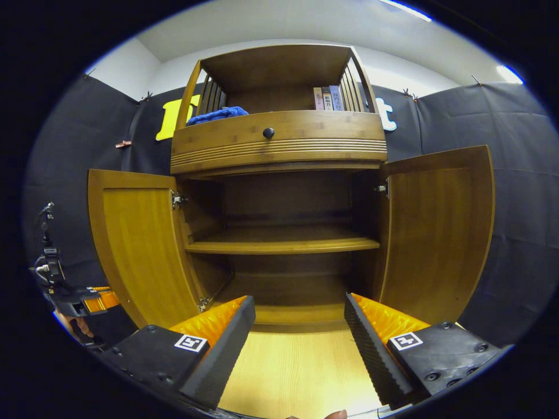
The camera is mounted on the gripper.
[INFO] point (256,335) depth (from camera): 52 centimetres
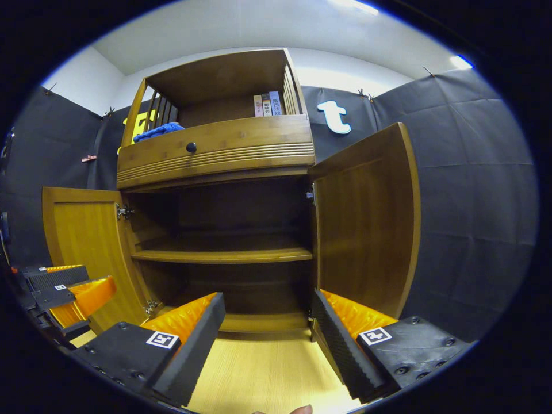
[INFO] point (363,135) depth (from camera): 101 centimetres
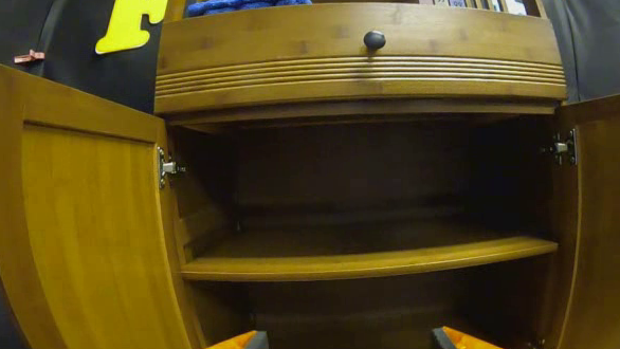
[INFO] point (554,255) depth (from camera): 38 centimetres
